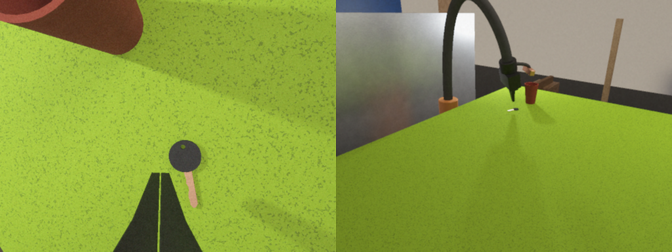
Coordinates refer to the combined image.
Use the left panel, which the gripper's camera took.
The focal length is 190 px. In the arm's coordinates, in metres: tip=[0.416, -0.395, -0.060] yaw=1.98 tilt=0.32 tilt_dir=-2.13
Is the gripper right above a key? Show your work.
Key: pixel (186, 164)
Going straight down, the gripper lands at: (168, 162)
Offset right in the picture ≈ 0.017 m
Offset up in the picture ≈ 0.001 m
Picture right, in the arm's axes = (cos(yaw), sin(yaw)) = (cos(1.98), sin(1.98)) = (-0.398, 0.917)
Picture up, in the arm's axes = (-sin(yaw), cos(yaw)) = (-0.917, -0.398)
Move = offset right × picture right + offset up × picture up = 0.017 × (-0.398, 0.917) + 0.001 × (-0.917, -0.398) = (-0.008, 0.015) m
New position = tip + move = (0.416, -0.395) + (-0.008, 0.015) = (0.408, -0.380) m
Length of the move = √((-0.008)² + 0.015²) = 0.017 m
Lined up (within 0.02 m)? 0.017 < 0.02, so yes
